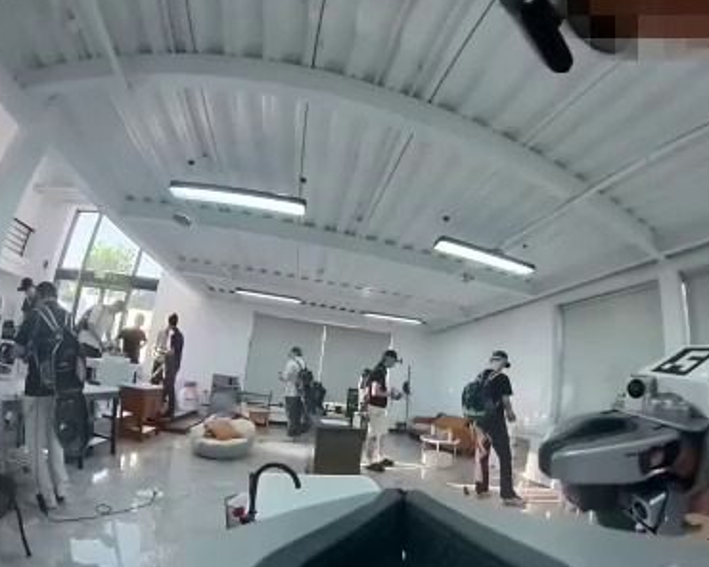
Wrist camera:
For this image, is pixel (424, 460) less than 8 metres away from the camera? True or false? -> true
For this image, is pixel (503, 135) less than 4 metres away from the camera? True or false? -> true
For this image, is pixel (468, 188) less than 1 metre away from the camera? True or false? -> false
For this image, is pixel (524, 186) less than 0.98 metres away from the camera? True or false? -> false
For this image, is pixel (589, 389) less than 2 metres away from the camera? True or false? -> false
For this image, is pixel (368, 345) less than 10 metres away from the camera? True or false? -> true
